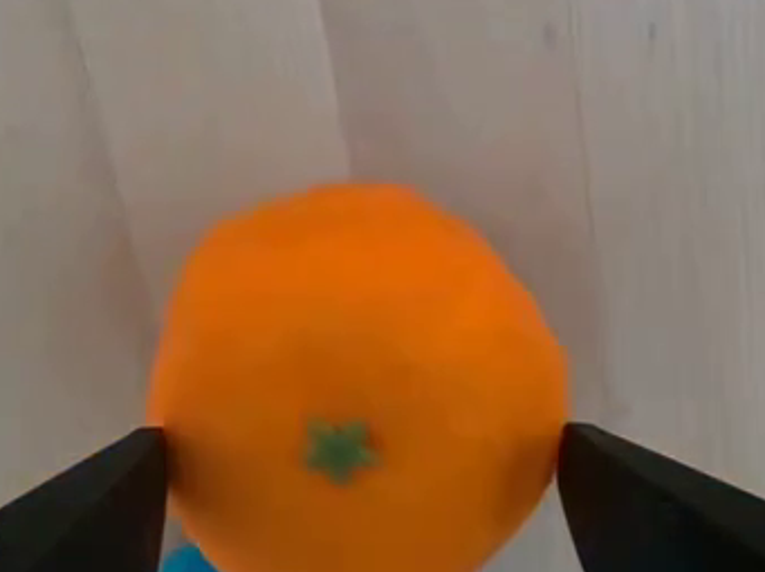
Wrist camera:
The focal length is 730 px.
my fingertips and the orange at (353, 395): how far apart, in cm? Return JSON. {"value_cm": 1.4}
